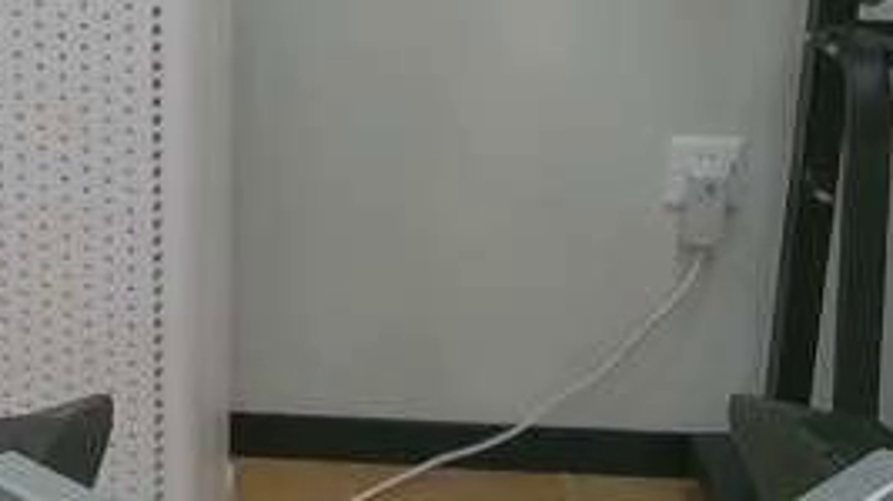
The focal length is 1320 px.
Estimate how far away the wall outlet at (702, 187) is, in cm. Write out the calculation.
True size ≈ 12.8 cm
Edges: (697, 249), (707, 140)
Size in the image = sqrt((707 - 697)^2 + (249 - 140)^2) = 109 px
Depth = focal length * true size / size in the image = 1320 * 12.8 / 109 = 155.0 cm
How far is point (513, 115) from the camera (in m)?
1.532
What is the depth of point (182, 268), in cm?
104.1
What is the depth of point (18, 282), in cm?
104.1
